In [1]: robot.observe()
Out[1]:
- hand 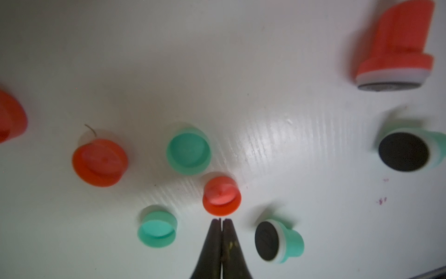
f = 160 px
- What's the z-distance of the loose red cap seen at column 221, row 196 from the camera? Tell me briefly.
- Somewhere near 0.109 m.
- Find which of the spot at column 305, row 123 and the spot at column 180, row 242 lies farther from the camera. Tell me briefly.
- It would be the spot at column 180, row 242.
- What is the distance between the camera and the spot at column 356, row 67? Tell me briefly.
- Looks like 0.088 m.
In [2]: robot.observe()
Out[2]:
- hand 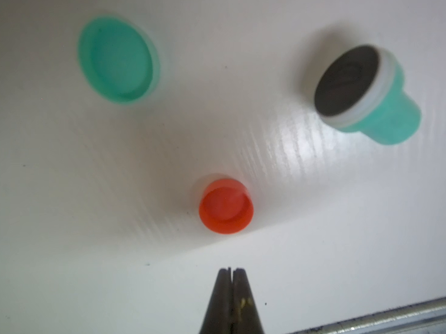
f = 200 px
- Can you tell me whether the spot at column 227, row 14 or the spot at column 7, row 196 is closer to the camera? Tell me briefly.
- The spot at column 227, row 14 is closer to the camera.
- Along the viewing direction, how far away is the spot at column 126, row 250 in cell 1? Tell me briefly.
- Roughly 0.124 m.
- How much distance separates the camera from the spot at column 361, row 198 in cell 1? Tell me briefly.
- Roughly 0.127 m.
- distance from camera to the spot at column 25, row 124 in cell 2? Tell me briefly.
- Its depth is about 0.090 m.
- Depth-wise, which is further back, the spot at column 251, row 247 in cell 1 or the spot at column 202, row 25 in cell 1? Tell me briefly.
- It would be the spot at column 251, row 247 in cell 1.
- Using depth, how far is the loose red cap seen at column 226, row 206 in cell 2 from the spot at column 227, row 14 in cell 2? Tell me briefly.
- 0.075 m or so.
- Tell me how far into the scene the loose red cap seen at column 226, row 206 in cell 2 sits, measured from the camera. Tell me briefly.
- Roughly 0.101 m.
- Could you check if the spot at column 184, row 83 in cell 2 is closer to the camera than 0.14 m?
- Yes.
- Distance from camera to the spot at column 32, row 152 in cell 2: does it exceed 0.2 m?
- No.
